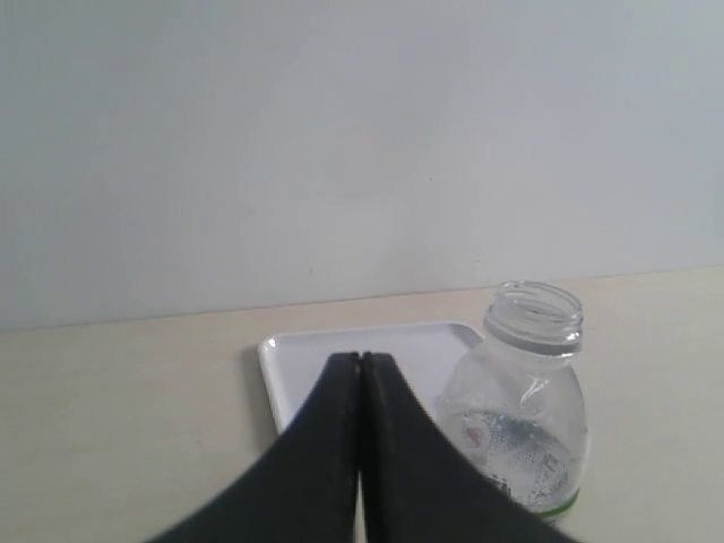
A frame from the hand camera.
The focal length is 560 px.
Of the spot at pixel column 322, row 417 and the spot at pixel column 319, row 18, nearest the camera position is the spot at pixel column 322, row 417.
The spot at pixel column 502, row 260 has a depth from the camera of 79.9 cm.
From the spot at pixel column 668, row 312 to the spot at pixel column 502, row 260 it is 22.7 cm.
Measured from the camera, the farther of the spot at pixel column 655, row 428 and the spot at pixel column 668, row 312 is the spot at pixel column 668, row 312.
